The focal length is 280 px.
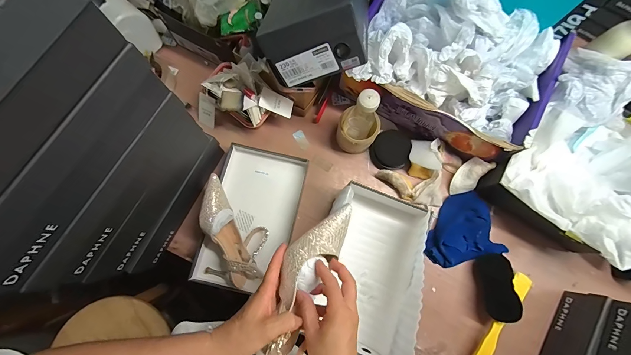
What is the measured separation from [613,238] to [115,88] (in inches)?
30.76

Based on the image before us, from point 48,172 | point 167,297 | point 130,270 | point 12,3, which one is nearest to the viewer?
point 12,3

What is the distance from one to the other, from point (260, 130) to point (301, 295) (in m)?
0.42

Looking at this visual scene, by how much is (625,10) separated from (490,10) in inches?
15.79

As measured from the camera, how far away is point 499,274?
1.908 feet

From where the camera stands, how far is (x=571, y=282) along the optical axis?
60.6 cm

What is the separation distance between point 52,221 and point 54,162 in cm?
8.1

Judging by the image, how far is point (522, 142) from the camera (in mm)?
523

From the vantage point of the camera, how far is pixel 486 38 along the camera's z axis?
21.23 inches

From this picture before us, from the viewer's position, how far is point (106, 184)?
359 millimetres

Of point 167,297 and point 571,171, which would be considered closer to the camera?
point 571,171

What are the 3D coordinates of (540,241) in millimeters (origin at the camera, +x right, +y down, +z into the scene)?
(509, 146, 628)

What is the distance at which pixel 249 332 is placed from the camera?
1.074 feet

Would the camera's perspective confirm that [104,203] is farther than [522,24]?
No

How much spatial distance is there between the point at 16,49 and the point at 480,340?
0.79 meters

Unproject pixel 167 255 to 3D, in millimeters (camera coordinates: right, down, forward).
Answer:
(-558, 294, 1043)

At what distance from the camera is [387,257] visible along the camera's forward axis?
1.980ft

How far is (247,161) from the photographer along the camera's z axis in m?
0.64

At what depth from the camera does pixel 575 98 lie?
0.54 meters

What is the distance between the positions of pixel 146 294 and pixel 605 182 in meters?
1.13

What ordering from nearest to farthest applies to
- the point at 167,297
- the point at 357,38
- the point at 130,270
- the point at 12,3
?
the point at 12,3 → the point at 357,38 → the point at 130,270 → the point at 167,297

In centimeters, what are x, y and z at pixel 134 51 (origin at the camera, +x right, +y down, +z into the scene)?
(-19.9, -13.9, 30.5)

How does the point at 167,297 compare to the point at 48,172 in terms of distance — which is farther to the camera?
the point at 167,297
